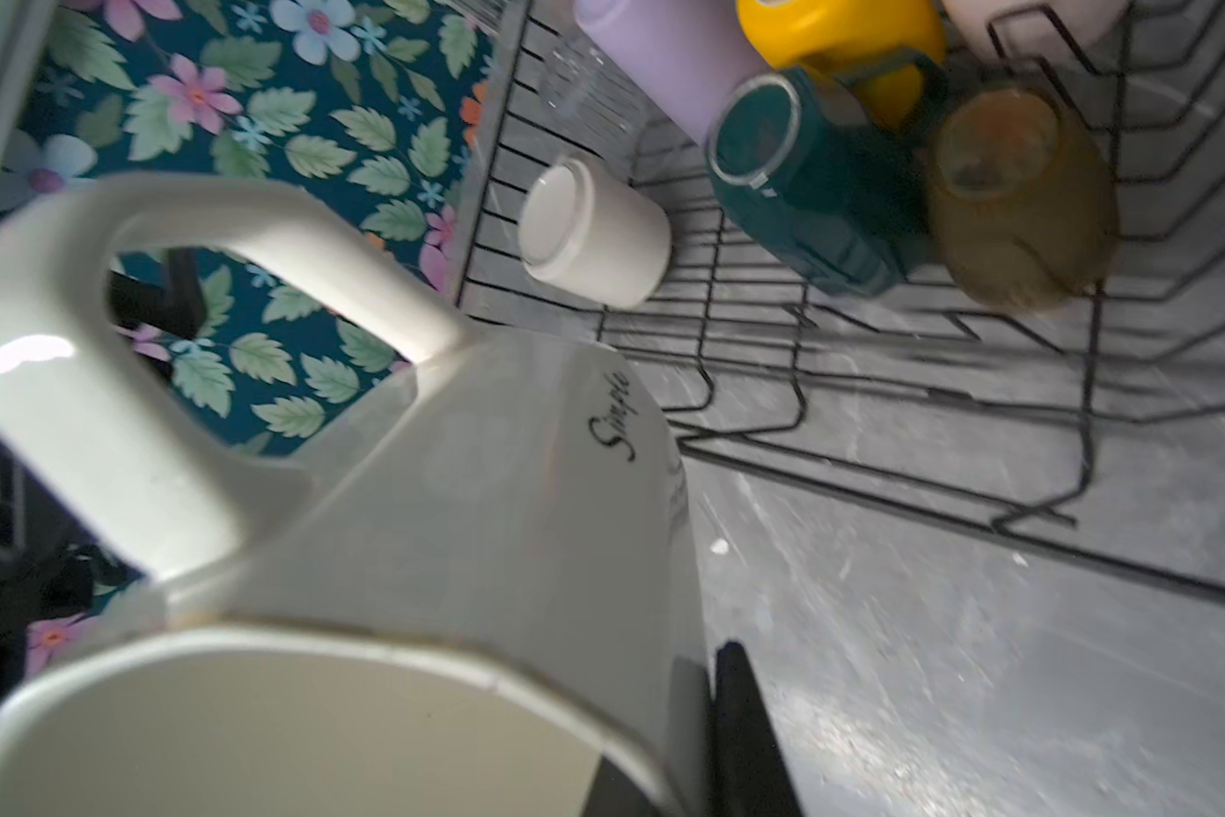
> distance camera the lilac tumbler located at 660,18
32.6 cm
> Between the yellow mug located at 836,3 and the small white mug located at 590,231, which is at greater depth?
The small white mug
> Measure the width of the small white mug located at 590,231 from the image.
11.1 cm
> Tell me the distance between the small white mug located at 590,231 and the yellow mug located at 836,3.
19.3 cm
